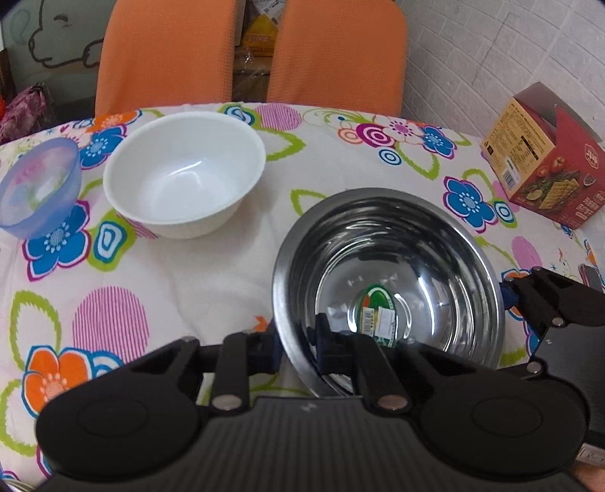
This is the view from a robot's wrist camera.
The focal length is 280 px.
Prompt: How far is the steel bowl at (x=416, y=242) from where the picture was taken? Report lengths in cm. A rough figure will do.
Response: About 19 cm from the camera.

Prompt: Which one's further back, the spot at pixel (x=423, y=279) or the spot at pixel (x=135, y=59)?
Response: The spot at pixel (x=135, y=59).

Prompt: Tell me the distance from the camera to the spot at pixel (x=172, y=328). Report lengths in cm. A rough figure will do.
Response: Somewhere near 16 cm.

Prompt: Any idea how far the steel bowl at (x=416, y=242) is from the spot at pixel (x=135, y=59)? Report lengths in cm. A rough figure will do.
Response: That's roughly 76 cm.

